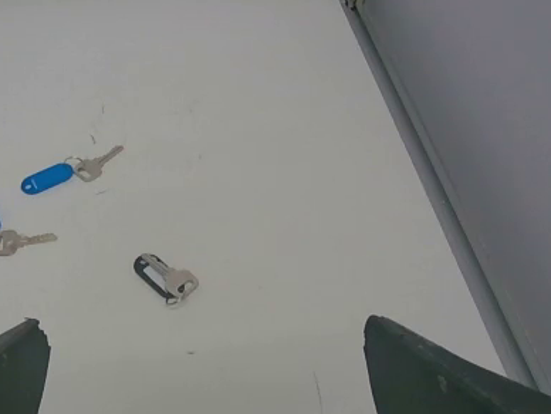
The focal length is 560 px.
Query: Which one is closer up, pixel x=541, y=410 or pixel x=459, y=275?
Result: pixel x=541, y=410
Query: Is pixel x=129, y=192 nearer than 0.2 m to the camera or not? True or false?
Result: false
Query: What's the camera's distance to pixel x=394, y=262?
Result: ~0.456 m
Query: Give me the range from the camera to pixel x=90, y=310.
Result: ~0.405 m
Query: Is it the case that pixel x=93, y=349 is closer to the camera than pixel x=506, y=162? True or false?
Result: true
